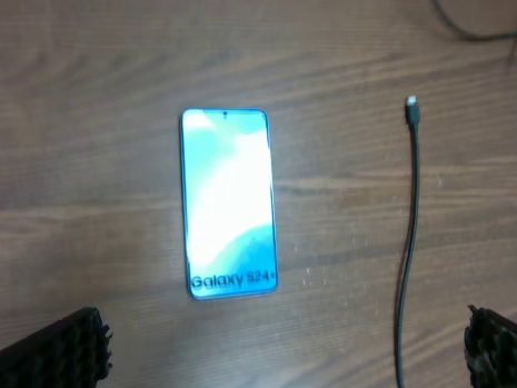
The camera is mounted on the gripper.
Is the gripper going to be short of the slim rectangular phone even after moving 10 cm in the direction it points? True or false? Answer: true
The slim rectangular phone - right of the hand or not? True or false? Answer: false
